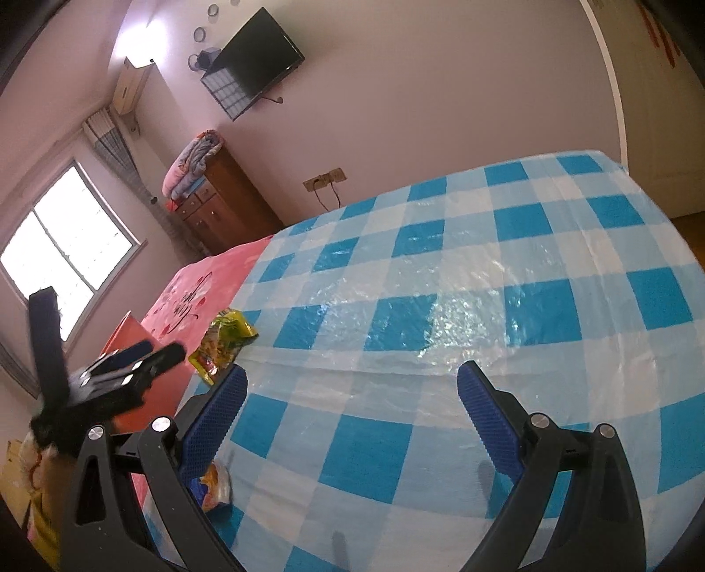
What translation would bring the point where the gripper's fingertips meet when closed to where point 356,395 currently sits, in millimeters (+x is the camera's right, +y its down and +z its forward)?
(0, 41, 63)

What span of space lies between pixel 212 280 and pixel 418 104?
1.202m

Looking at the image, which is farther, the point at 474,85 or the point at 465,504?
the point at 474,85

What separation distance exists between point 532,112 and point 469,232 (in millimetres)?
1161

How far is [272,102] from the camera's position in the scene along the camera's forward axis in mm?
1286

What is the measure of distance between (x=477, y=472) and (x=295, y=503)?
12.5cm

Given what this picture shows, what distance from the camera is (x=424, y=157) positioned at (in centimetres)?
127.7

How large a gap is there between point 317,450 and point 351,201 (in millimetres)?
1714

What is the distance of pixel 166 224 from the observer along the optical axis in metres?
2.225

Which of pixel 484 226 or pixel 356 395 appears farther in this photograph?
pixel 484 226

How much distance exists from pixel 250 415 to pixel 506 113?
1.391 m

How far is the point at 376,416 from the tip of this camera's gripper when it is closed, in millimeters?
67

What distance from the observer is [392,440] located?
15.5 cm

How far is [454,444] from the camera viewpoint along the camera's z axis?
0.442ft

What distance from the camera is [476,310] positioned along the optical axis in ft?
0.626

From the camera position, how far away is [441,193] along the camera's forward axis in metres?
0.327

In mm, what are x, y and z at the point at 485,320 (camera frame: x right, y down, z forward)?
(95, 21, 181)

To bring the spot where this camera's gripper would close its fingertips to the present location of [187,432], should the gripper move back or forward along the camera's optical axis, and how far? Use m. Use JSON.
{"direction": "back", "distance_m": 0.065}

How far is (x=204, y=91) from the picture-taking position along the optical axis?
1.301m

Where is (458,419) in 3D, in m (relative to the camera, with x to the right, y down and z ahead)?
(0.063, 0.078, 0.144)

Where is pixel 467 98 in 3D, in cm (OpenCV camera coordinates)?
(50.8, -88.0, 92.5)

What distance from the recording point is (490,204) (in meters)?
0.265

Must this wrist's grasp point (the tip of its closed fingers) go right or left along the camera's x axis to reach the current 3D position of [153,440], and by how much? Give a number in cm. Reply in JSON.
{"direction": "left", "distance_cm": 6.1}

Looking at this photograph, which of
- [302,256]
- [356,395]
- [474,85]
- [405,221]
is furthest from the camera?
[474,85]

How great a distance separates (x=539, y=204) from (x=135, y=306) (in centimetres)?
297.6

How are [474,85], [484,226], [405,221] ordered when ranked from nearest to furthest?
1. [484,226]
2. [405,221]
3. [474,85]

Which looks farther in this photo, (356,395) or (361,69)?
(361,69)
